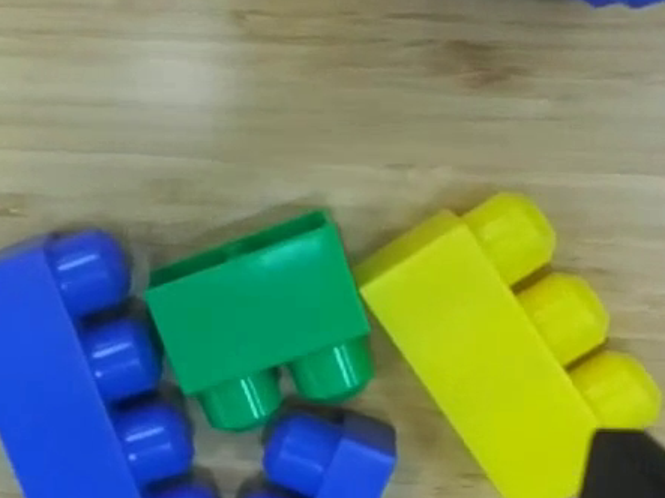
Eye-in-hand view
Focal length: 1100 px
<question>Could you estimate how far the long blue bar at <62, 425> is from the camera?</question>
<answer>approx. 13.5 in</answer>
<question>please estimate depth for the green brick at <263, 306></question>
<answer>approx. 13.7 in</answer>
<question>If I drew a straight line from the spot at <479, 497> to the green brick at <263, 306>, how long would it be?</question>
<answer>approx. 4.6 in</answer>
